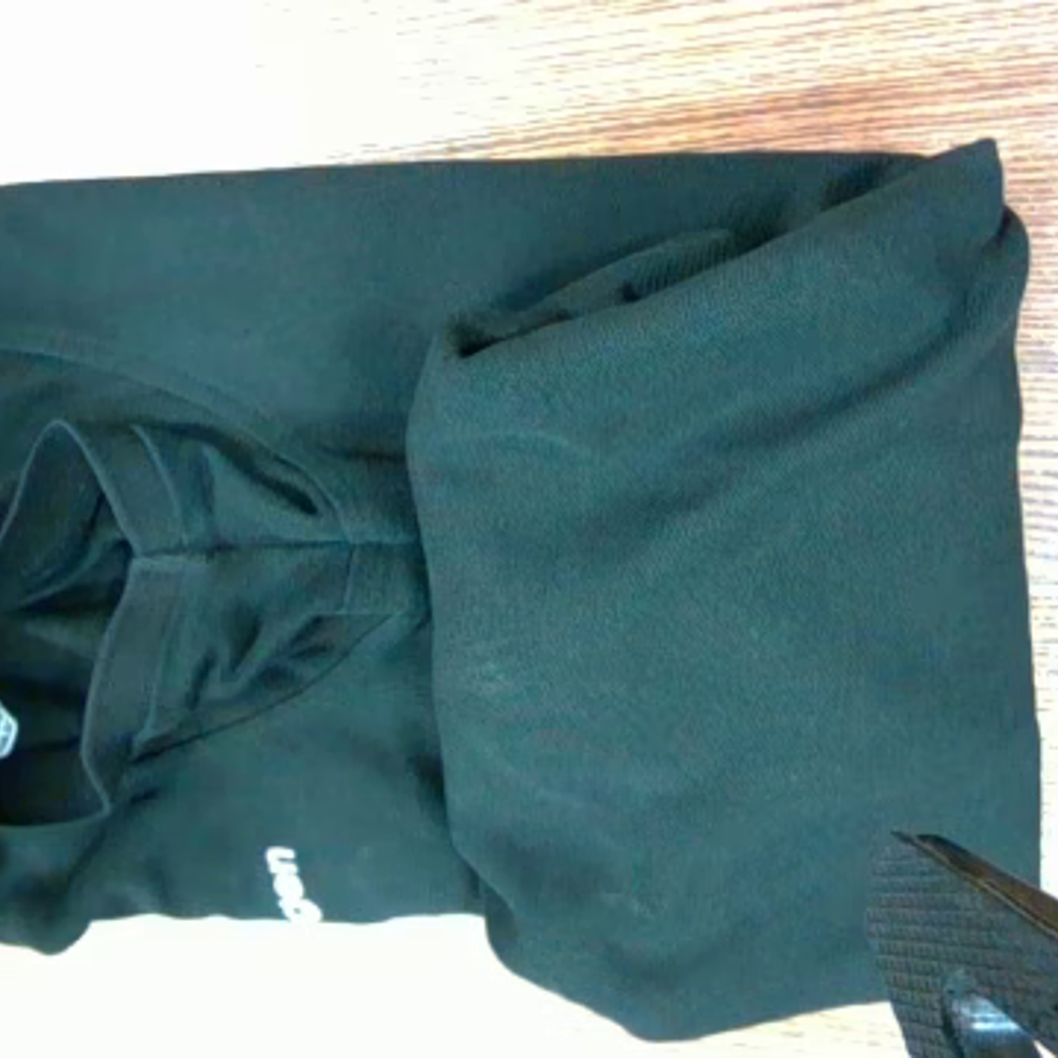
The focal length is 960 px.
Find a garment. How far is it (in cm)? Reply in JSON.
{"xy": [486, 395], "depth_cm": 20.1}
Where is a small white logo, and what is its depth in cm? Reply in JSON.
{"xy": [304, 912], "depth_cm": 27.8}
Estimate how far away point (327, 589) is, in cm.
25.1
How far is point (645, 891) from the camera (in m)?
0.230
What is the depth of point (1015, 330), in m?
0.204
